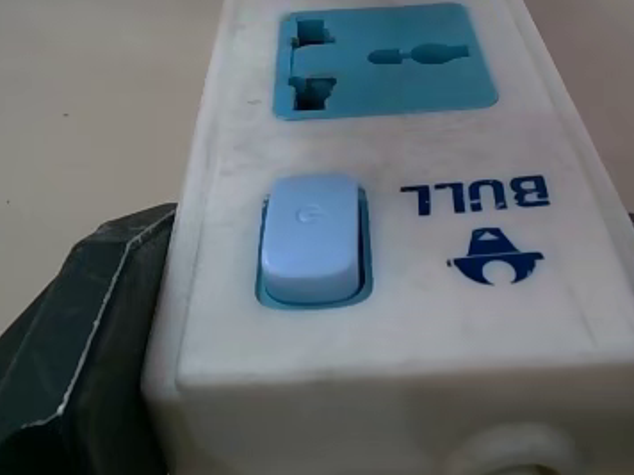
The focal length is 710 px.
| 3D dist the point at (36, 312) to the pale blue switch at (310, 239) | 2.8 centimeters |
| distance camera to the pale blue switch at (310, 239) | 7.5 centimeters |
| farthest of the point at (422, 88) and the point at (157, 442) | the point at (422, 88) |
| the point at (303, 292) distance from viewpoint | 7.3 centimeters |
| closest to lens, the point at (474, 180) or the point at (403, 9) | the point at (474, 180) |
